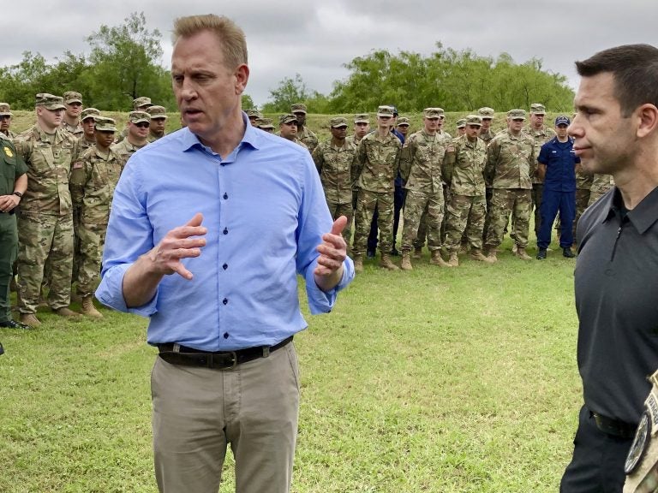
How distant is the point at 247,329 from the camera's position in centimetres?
213

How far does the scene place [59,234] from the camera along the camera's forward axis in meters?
7.16

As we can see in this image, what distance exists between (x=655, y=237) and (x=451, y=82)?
138 ft

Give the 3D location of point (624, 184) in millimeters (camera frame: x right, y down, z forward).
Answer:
(964, -203, 2141)

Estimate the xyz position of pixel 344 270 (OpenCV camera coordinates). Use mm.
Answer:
(54, 83, 2229)

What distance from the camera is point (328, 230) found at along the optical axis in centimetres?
235

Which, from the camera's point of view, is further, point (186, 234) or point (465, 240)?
point (465, 240)

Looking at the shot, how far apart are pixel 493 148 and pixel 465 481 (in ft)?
25.3

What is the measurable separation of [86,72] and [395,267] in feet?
118

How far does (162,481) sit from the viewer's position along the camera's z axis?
2.16 metres

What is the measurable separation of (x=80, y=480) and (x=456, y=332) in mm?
4062

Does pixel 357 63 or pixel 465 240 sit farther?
pixel 357 63

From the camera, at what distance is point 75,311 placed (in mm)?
7559

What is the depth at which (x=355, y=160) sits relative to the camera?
1011cm

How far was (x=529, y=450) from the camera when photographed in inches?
165

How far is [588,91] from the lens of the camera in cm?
211

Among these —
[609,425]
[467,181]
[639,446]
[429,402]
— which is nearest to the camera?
[639,446]

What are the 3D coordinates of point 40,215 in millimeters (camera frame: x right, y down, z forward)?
(-3086, -335, 7020)

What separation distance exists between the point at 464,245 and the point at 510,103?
3090 cm

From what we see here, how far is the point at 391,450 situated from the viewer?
4.17 metres

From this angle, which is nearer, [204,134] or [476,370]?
[204,134]

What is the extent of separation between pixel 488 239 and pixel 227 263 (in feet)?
30.1

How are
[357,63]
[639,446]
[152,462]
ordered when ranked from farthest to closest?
[357,63], [152,462], [639,446]
